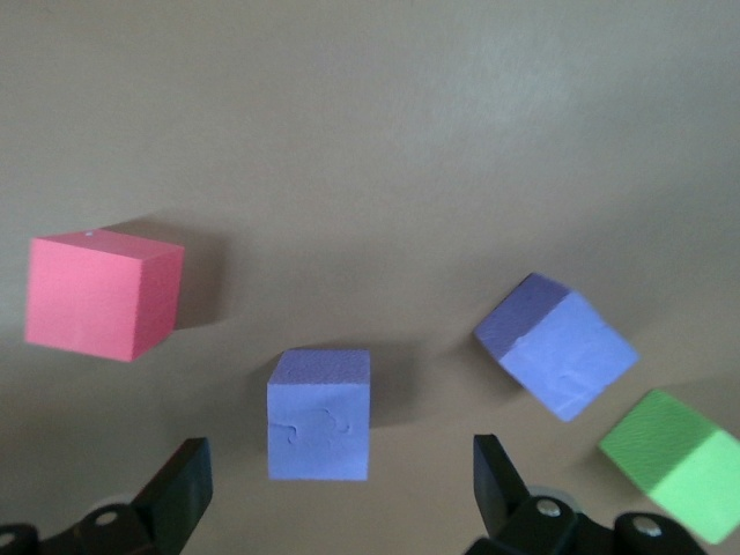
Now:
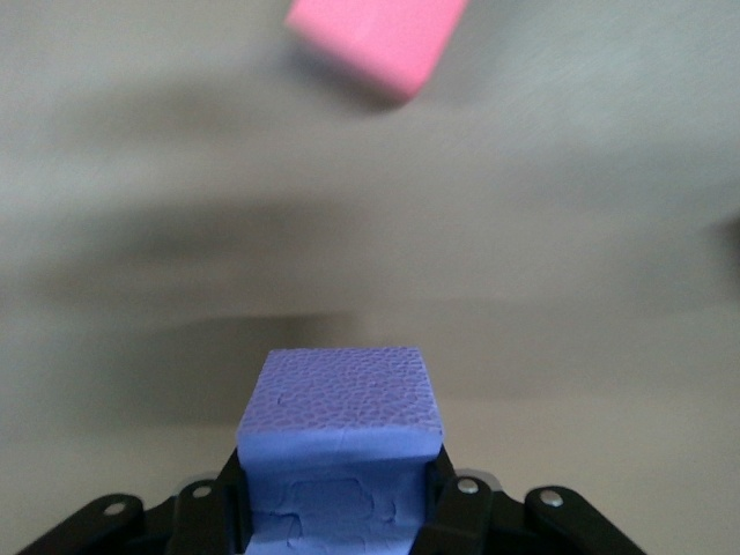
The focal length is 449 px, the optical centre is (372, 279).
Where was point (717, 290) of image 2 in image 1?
[465, 407]
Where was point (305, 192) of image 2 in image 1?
[118, 420]
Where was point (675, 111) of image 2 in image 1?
[369, 291]
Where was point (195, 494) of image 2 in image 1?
on the gripper
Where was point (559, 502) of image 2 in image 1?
on the gripper
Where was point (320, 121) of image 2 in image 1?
[111, 369]
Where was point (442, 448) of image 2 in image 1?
on the gripper
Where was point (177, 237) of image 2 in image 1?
[33, 477]
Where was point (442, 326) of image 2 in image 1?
[259, 489]
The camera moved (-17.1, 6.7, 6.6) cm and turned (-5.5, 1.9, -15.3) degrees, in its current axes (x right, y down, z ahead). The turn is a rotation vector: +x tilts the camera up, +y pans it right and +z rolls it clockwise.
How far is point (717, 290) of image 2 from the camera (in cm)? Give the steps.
Same point in image 1: (465, 407)
Lens distortion: small
With the camera's turn undone = (465, 407) rotated by (5.5, -1.9, 15.3) degrees = (417, 379)
Shift in x = 417 - 717 = -300 px
Pixels from centre = 417 - 372 = 45 px
Depth = (focal length * move right - pixels from centre * move ahead) / shift = (449 * (-17.1) - 45 * 6.6) / (-300) = (-7677.9 - 297) / (-300) = -7974.9 / (-300) = 26.6 cm
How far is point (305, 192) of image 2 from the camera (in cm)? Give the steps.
Same point in image 1: (118, 420)
Lens distortion: small
With the camera's turn undone = (118, 420) rotated by (5.5, -1.9, 15.3) degrees = (80, 303)
Shift in x = 80 - 305 = -225 px
Pixels from centre = 80 - 372 = -292 px
Depth = (focal length * move right - pixels from centre * move ahead) / shift = (449 * (-17.1) - (-292) * 6.6) / (-225) = (-7677.9 - (-1927.2)) / (-225) = -5750.7 / (-225) = 25.6 cm
